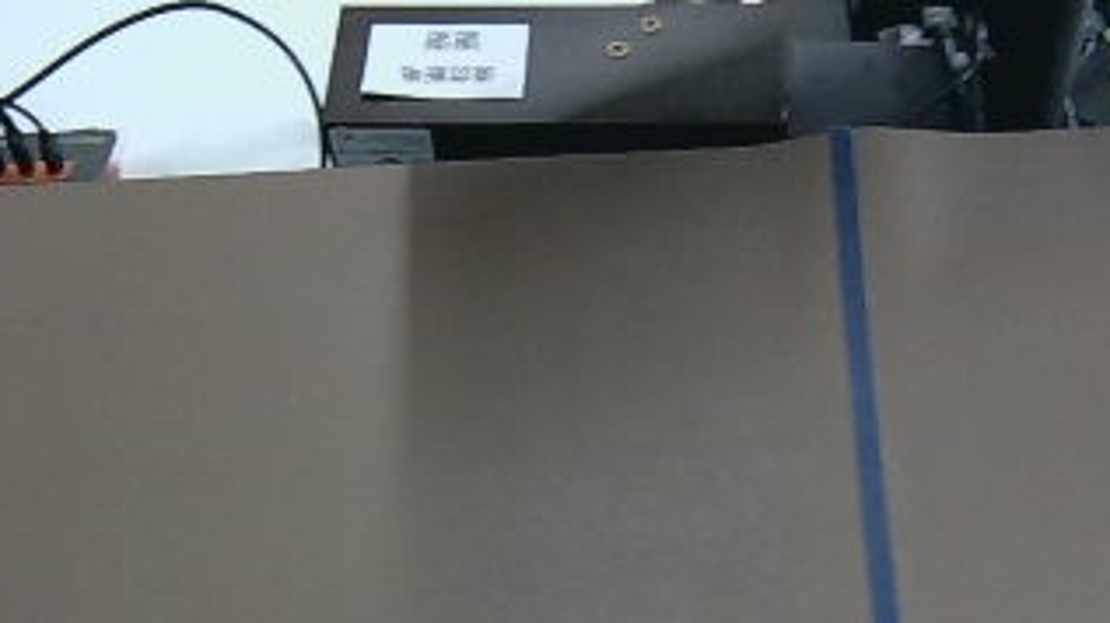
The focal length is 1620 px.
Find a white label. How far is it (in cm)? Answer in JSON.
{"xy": [418, 64], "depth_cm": 82.7}
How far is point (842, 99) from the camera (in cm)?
80.0
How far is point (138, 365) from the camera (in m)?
0.69
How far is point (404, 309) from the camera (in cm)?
70.0
